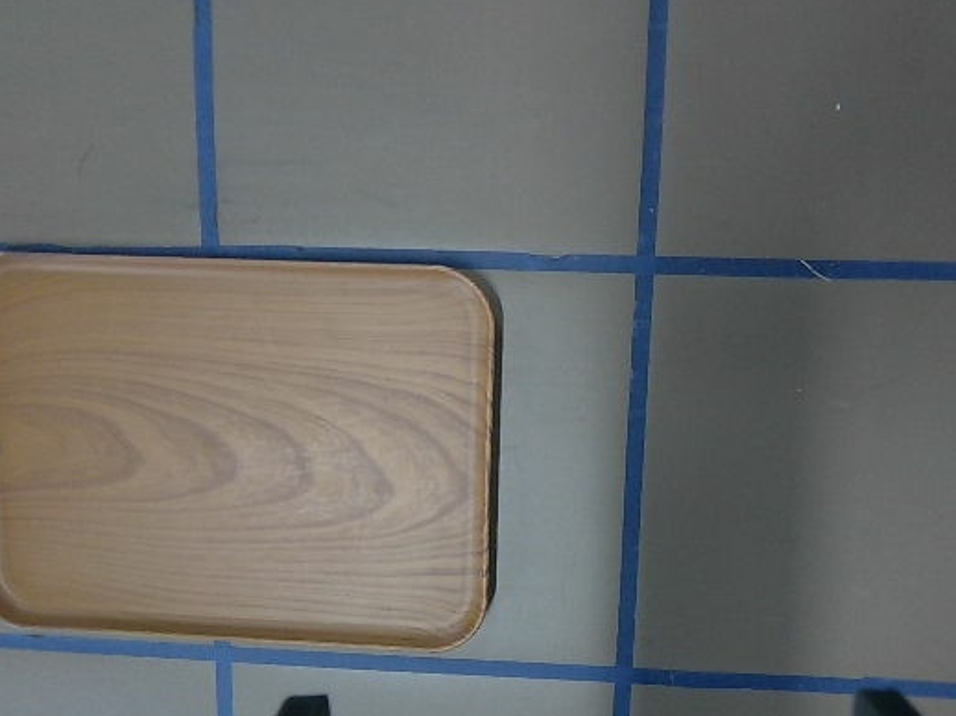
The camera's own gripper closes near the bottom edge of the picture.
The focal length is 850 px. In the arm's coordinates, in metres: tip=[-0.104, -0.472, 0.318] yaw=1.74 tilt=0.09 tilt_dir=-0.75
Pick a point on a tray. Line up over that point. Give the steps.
Tray: pixel (229, 449)
Spot straight below the gripper: (581, 418)
Gap right in the image ≈ -0.203 m
Gap up in the image ≈ -0.017 m
Image right, in the arm's axes = (cos(yaw), sin(yaw)) = (cos(1.74), sin(1.74)) = (-0.168, 0.986)
Image up, in the arm's axes = (-sin(yaw), cos(yaw)) = (-0.986, -0.168)
Move = gap right · image right + gap up · image up = -0.203 · (-0.168, 0.986) + (-0.017) · (-0.986, -0.168) = (0.051, -0.197) m
Goal = tip + move = (-0.104, -0.472) + (0.051, -0.197) = (-0.053, -0.669) m
Distance to move = √(0.051² + (-0.197)²) = 0.203 m
Lined up before the move (within 0.02 m)? 0.203 ≥ 0.02, so no
